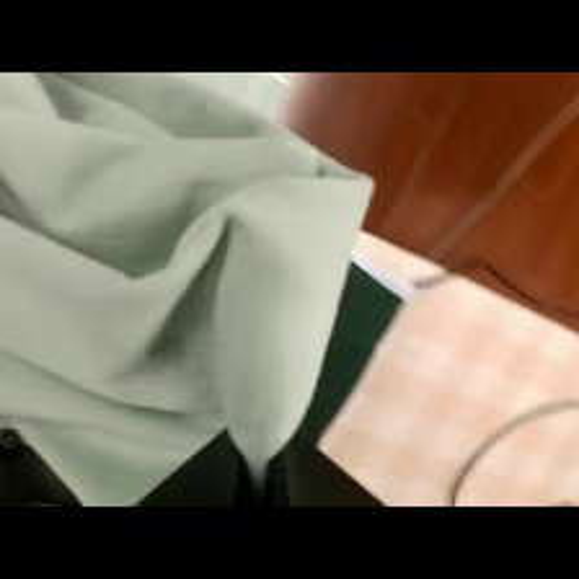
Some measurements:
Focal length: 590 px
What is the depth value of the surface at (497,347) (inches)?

22.3 in

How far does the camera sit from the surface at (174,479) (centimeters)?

14.2 cm

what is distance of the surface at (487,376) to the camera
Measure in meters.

0.573 m

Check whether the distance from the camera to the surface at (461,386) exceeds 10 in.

yep

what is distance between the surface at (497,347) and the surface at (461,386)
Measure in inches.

2.0 in

